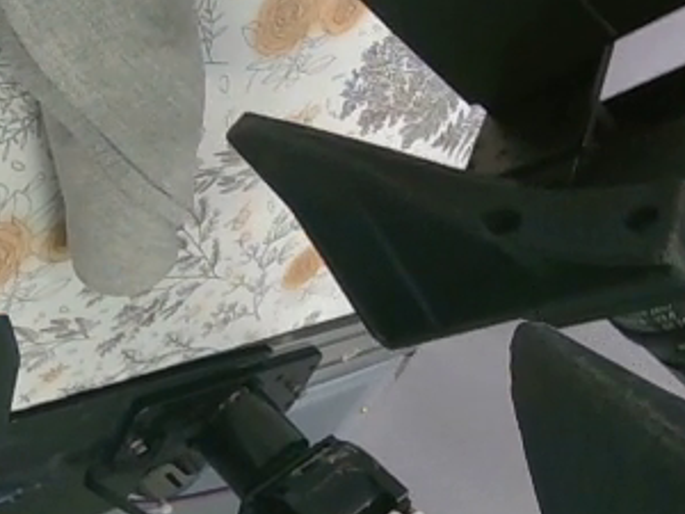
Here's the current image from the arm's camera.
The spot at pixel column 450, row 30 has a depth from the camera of 11.7 inches.
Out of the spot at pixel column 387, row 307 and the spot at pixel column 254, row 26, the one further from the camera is the spot at pixel column 254, row 26.
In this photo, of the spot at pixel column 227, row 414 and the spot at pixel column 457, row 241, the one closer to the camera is the spot at pixel column 457, row 241.
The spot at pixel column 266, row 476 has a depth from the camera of 23.1 inches.
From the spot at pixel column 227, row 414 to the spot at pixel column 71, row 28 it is 15.5 inches.
